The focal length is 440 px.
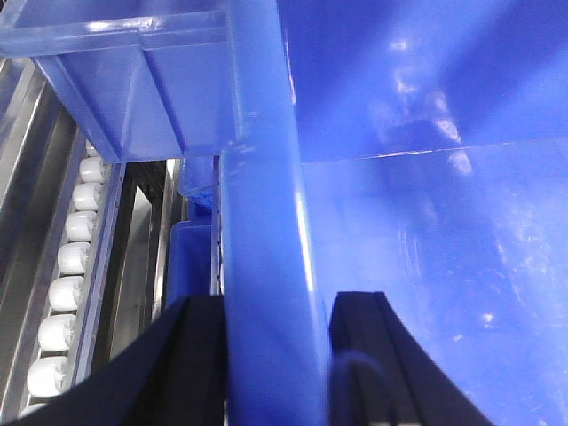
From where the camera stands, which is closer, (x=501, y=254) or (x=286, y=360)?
(x=286, y=360)

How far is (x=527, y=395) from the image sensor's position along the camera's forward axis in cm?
25.4

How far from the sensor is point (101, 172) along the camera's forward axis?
512 mm

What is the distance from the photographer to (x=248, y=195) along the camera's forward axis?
0.109 metres

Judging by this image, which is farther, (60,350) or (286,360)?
(60,350)

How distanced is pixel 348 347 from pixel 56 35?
1.129ft

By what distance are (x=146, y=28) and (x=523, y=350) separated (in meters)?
0.339

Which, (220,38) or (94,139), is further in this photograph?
(94,139)

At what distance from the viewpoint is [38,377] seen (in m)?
0.369

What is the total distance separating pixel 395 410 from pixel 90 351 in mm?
394

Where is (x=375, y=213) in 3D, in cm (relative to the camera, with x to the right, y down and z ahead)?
(7.2, 1.5, 30.7)

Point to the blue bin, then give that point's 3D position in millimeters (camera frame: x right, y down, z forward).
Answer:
(444, 267), at (112, 49, 288)

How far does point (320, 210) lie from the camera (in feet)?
1.034

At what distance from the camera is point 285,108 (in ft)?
0.433

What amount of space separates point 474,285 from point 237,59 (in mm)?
220

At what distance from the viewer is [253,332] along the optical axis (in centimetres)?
9.3

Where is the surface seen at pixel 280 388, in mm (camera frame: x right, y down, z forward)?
(2, 39, 87)

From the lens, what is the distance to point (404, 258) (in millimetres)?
291
